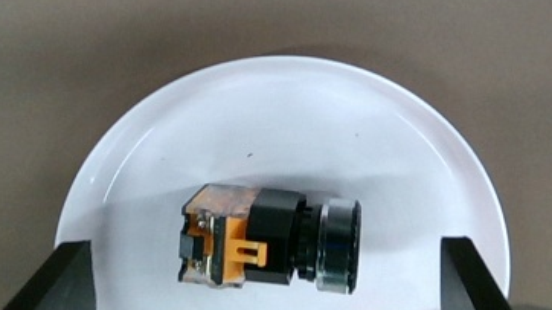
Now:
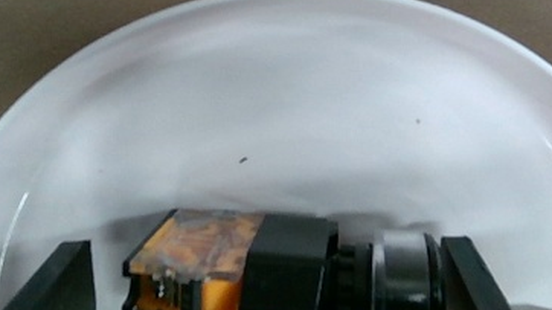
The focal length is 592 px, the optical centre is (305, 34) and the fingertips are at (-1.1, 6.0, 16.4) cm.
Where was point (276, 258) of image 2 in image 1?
[267, 210]
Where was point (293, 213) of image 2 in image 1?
[278, 187]
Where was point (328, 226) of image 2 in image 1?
[299, 196]
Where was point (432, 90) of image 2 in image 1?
[365, 116]
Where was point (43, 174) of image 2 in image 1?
[130, 160]
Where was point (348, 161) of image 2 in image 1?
[313, 157]
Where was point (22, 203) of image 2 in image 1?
[115, 176]
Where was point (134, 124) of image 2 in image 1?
[184, 133]
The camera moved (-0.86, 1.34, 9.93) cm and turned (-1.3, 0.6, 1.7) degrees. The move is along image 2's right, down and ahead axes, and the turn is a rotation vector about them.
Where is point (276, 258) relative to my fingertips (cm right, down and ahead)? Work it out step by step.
Match in image 1: (267, 210)
Lens distortion: small
Without the rotation = (267, 210) rotated by (1.3, -0.6, -1.7) degrees = (266, 197)
Shift in y = 197 - 258 = -61 px
Pixels from centre = 197 - 34 = 163 px
Depth = (focal length · move down - pixels from centre · move ahead) / shift = (592 · 1.34 - 163 · 9.93) / (-61) = (793.28 - 1618.59) / (-61) = -825.31 / (-61) = 13.5 cm
Right of the camera = (x - centre x) · depth / focal length = (276 - 305) · 13.5 / 592 = -0.7 cm
Down from the camera = (y - centre y) · depth / focal length = (258 - 34) · 13.5 / 592 = 5.1 cm
From the fingertips = (right, down, depth) - fingertips = (-0.7, 5.1, 13.5) - (-1.1, 6.0, 16.4) = (0.4, -0.9, -2.9) cm
If I closed now, would that point be between the fingertips? maybe
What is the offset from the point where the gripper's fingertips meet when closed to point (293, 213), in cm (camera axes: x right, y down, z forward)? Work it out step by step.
Match in image 1: (278, 187)
Lens distortion: small
Without the rotation = (278, 187) rotated by (1.3, -0.6, -1.7) degrees = (276, 174)
Shift in y = 174 - 213 = -39 px
Pixels from centre = 174 - 34 = 140 px
Depth = (focal length · move down - pixels from centre · move ahead) / shift = (592 · 1.34 - 140 · 9.93) / (-39) = (793.28 - 1390.2) / (-39) = -596.92 / (-39) = 15.3 cm
Right of the camera = (x - centre x) · depth / focal length = (293 - 305) · 15.3 / 592 = -0.3 cm
Down from the camera = (y - centre y) · depth / focal length = (213 - 34) · 15.3 / 592 = 4.6 cm
From the fingertips = (right, down, depth) - fingertips = (-0.3, 4.6, 15.3) - (-1.1, 6.0, 16.4) = (0.8, -1.4, -1.1) cm
If I closed now, would that point be between the fingertips? maybe
